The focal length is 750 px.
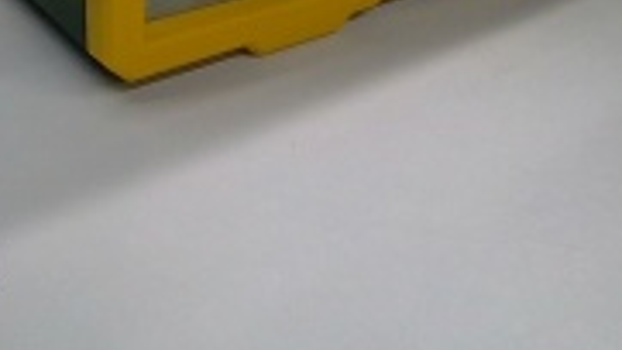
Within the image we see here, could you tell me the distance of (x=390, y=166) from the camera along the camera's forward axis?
285mm

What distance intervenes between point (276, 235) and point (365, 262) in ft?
0.099

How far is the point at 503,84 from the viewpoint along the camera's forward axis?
343 millimetres

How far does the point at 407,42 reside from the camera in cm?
36.4

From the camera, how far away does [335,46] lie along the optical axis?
35.4 cm

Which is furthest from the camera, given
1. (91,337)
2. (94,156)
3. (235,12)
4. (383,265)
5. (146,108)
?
(235,12)

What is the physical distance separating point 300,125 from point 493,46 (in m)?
0.127

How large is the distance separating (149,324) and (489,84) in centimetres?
19.9

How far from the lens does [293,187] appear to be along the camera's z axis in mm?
268

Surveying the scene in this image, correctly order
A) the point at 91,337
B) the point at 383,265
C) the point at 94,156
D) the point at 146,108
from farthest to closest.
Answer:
the point at 146,108
the point at 94,156
the point at 383,265
the point at 91,337

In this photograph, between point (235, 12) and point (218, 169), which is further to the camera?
point (235, 12)

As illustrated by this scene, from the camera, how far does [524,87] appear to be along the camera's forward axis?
1.128 feet

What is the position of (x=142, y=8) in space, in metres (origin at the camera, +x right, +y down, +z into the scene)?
(-0.064, -0.063, 0.274)

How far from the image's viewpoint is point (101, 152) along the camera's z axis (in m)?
0.269

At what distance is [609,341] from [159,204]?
145 mm

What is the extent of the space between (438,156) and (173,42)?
0.374ft

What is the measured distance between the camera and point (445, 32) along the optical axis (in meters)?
0.378

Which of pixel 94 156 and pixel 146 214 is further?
pixel 94 156

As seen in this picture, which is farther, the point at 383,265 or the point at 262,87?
the point at 262,87

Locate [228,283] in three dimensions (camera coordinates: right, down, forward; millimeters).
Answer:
(-25, 32, 229)

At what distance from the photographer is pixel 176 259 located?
233mm

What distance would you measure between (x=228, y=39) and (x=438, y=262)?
133mm

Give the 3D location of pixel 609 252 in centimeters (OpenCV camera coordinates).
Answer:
(10.0, 2.5, 26.4)
